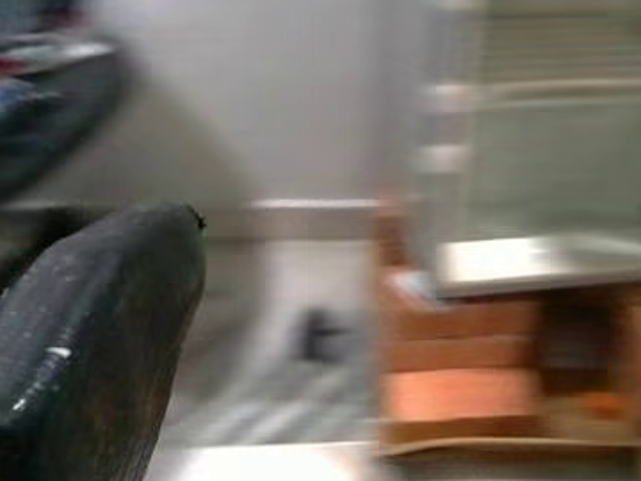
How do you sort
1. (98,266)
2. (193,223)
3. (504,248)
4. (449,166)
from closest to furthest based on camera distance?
(98,266)
(193,223)
(449,166)
(504,248)

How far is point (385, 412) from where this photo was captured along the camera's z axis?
102.8 centimetres

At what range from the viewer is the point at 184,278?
9.6 centimetres

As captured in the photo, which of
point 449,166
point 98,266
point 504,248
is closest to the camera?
point 98,266

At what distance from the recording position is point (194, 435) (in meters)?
1.068

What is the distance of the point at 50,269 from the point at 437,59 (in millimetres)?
754

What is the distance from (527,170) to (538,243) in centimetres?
11.4

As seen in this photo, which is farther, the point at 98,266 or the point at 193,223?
the point at 193,223

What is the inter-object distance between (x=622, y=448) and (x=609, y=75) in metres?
0.499

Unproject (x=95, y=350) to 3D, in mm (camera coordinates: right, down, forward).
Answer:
(-21, 10, 70)

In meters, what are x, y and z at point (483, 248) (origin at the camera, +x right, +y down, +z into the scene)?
(0.229, 0.012, 1.007)

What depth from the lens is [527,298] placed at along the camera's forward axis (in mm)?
991

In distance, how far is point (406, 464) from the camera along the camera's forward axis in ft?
3.313

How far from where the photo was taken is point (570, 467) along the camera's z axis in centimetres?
98.4

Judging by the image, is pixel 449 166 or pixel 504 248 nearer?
pixel 449 166

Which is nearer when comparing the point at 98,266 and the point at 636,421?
the point at 98,266

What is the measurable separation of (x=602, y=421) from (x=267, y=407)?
49.3cm

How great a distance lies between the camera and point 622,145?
94.7cm

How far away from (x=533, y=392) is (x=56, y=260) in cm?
108.8

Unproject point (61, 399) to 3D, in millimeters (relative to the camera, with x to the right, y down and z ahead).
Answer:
(-22, 14, 65)

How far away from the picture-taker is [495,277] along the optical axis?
95.9 centimetres

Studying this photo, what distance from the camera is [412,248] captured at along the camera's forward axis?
1.044 meters
